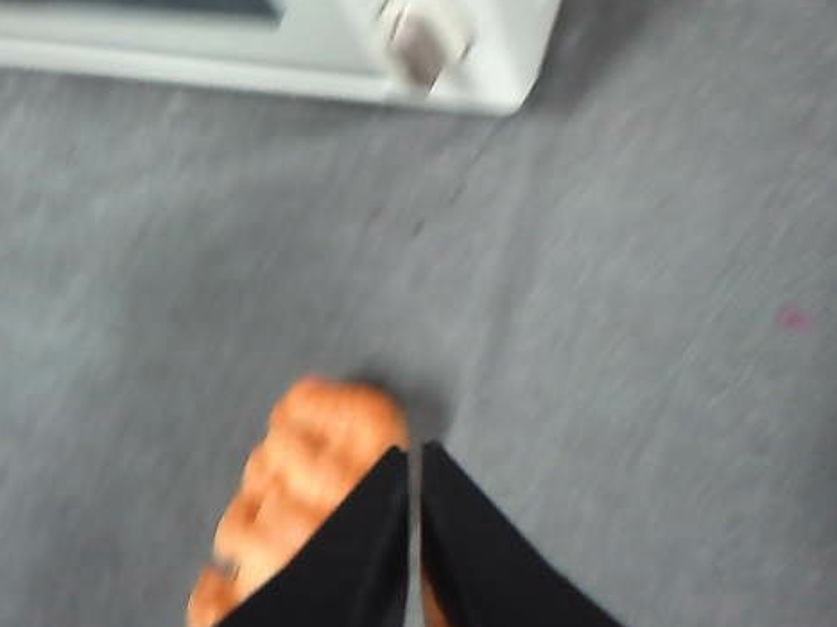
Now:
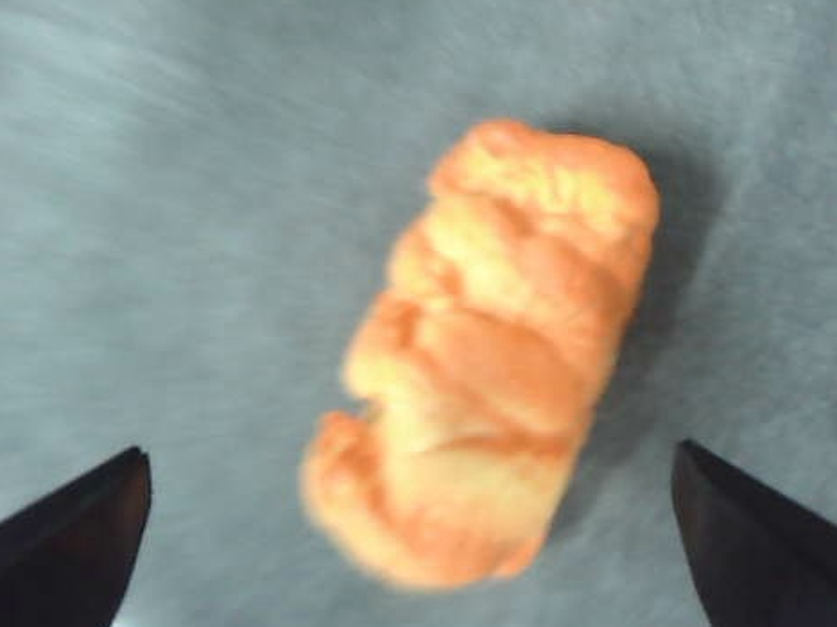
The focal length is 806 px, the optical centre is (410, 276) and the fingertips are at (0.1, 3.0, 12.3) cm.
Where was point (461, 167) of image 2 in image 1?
[288, 406]
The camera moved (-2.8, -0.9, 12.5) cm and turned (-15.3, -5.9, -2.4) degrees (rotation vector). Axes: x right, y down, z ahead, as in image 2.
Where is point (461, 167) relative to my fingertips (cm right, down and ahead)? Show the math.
Match in image 1: (288, 406)
Lens distortion: small
With the camera's turn undone = (288, 406) rotated by (15.3, 5.9, 2.4) degrees = (372, 186)
Shift in x = 372 - 461 = -89 px
Pixels from centre = 372 - 410 = -38 px
Depth = (focal length × move right - pixels from centre × move ahead) / shift = (806 × (-2.8) - (-38) × 12.5) / (-89) = (-2256.8 - (-475)) / (-89) = -1781.8 / (-89) = 20.0 cm
Right of the camera = (x - centre x) × depth / focal length = (461 - 410) × 20.0 / 806 = 1.3 cm
Down from the camera = (y - centre y) × depth / focal length = (167 - 276) × 20.0 / 806 = -2.7 cm
From the fingertips = (right, down, depth) - fingertips = (1.3, -2.7, 20.0) - (0.1, 3.0, 12.3) = (1.2, -5.7, 7.7) cm
Would the fingertips close on that exact spot? no
